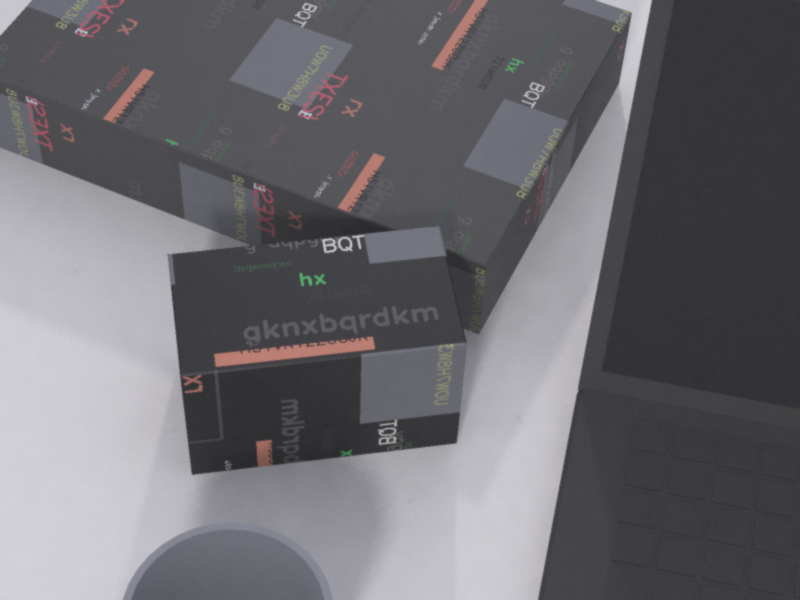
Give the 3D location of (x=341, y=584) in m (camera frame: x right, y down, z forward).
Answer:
(-0.024, 0.119, 0.730)

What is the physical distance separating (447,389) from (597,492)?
79 millimetres

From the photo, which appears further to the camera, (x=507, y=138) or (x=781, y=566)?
(x=507, y=138)

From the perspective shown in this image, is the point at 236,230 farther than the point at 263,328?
Yes

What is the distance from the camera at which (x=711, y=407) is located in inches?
30.47

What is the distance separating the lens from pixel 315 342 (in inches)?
28.08

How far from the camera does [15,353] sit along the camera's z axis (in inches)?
31.40

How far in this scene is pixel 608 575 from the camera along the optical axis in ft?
2.37

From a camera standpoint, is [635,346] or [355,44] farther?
[355,44]

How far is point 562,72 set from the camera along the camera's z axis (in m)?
0.85

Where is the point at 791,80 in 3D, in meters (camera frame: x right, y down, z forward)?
(0.162, -0.091, 0.720)

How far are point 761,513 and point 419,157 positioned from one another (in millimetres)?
224

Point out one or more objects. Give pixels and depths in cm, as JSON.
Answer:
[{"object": "box", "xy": [317, 349], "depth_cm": 71.1}]

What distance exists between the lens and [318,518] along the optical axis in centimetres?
74.9

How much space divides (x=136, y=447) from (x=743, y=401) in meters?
0.27

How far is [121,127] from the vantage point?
817 mm

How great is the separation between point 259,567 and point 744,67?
284 mm

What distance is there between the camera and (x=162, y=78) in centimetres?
83.7
